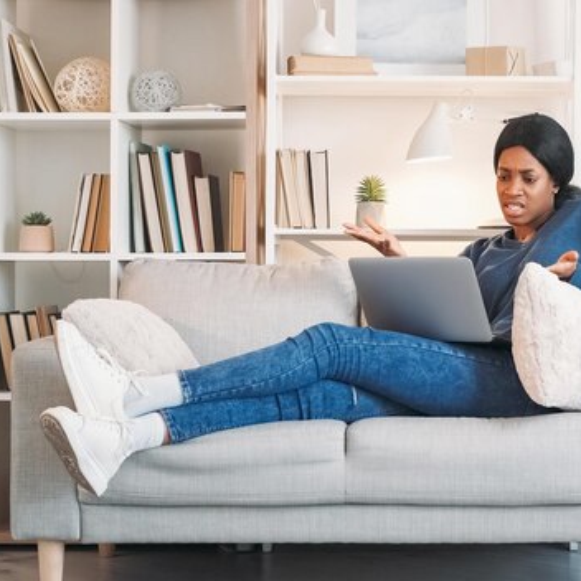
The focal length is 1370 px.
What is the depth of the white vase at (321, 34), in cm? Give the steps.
Edge pixels: (320, 7), (320, 55)
Actual span: about 13.8 cm
Span in the image = 55 - 7 = 48 px
Depth = focal length * actual span / span in the image = 1370 * 13.8 / 48 = 393.9 cm
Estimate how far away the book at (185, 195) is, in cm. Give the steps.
Edge pixels: (185, 150), (192, 253)
Actual span: about 29.8 cm
Span in the image = sqrt((192 - 185)^2 + (253 - 150)^2) = 103 px
Depth = focal length * actual span / span in the image = 1370 * 29.8 / 103 = 396.4 cm
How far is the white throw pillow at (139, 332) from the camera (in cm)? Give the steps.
Edge pixels: (78, 299), (181, 369)
Actual span: about 28.3 cm
Span in the image = sqrt((181 - 78)^2 + (369 - 299)^2) = 125 px
Depth = focal length * actual span / span in the image = 1370 * 28.3 / 125 = 310.2 cm
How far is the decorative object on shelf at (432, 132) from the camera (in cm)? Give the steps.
Edge pixels: (437, 102), (437, 160)
Actual span: about 16.6 cm
Span in the image = 160 - 102 = 58 px
Depth = focal length * actual span / span in the image = 1370 * 16.6 / 58 = 392.1 cm
